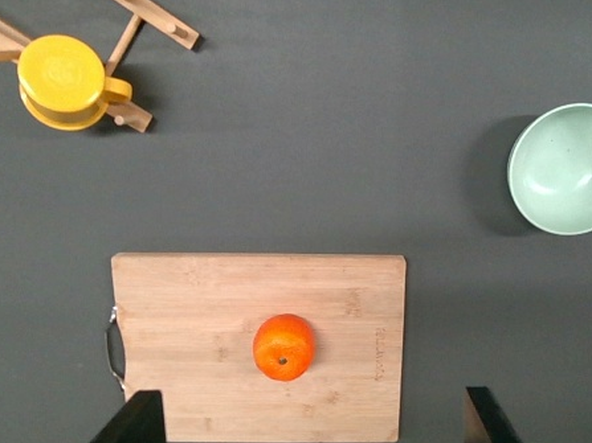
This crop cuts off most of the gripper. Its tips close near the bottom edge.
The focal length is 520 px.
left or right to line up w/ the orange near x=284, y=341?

left

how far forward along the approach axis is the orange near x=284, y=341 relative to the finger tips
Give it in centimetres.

37.2

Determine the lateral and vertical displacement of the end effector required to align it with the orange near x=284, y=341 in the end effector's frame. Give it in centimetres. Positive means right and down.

[-5.8, 9.2]

